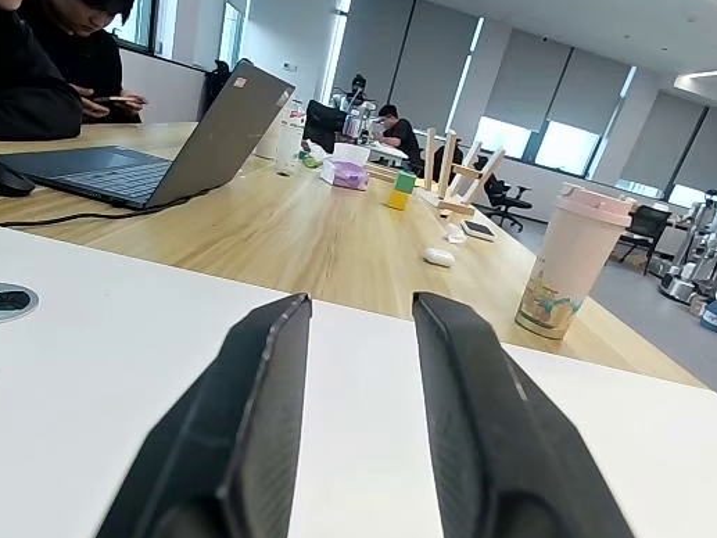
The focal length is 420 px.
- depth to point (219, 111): 60.7 centimeters
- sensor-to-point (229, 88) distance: 59.2 centimeters
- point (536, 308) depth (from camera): 51.7 centimeters
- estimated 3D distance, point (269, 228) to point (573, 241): 43.3 centimeters
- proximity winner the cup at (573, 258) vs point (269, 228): the cup at (573, 258)
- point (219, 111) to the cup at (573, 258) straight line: 50.1 centimeters
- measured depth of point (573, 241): 47.4 centimeters
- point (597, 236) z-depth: 46.1 centimeters
